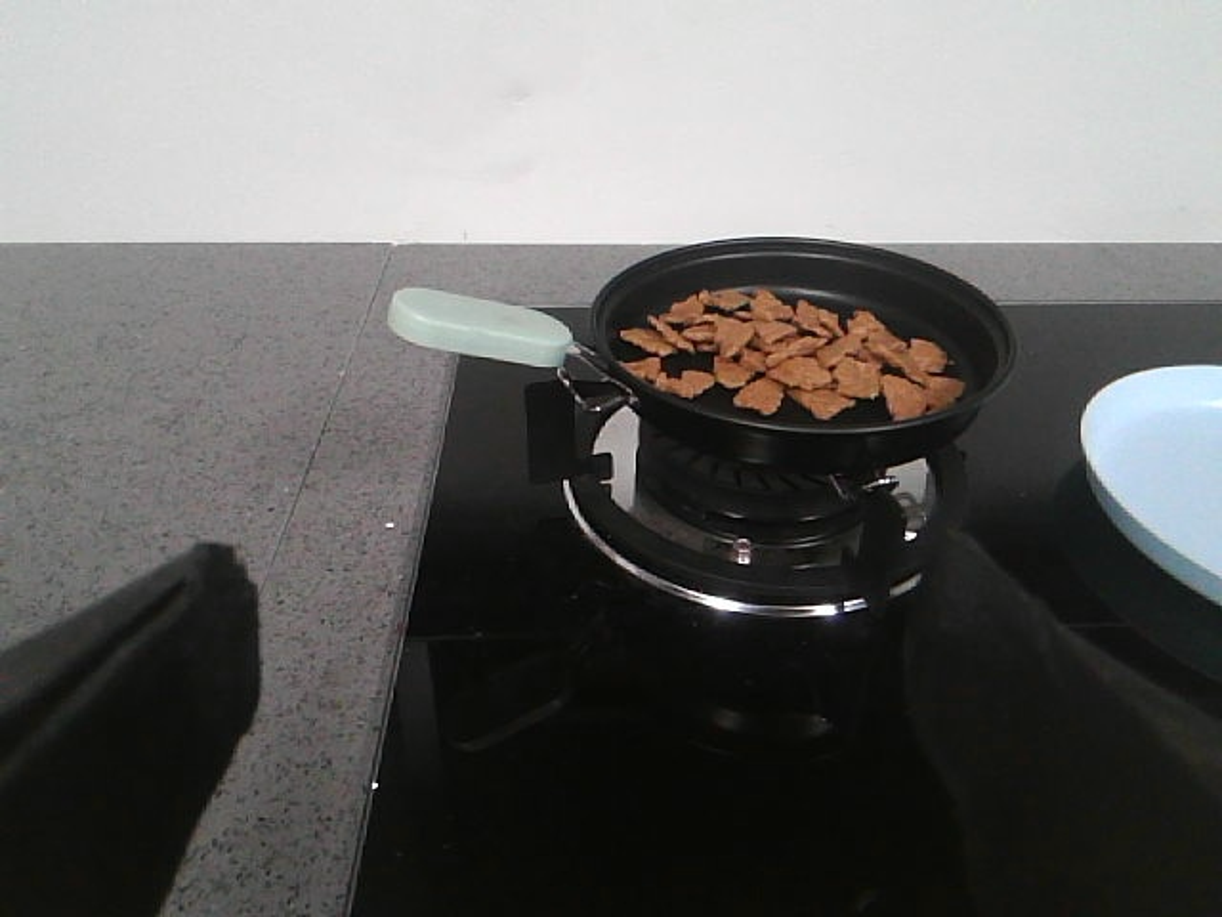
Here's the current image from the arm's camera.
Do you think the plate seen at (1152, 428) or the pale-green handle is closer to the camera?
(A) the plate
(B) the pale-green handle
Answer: (B)
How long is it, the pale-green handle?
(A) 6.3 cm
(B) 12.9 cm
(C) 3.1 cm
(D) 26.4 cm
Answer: (A)
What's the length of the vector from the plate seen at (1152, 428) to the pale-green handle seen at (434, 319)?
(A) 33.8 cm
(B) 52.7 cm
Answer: (A)
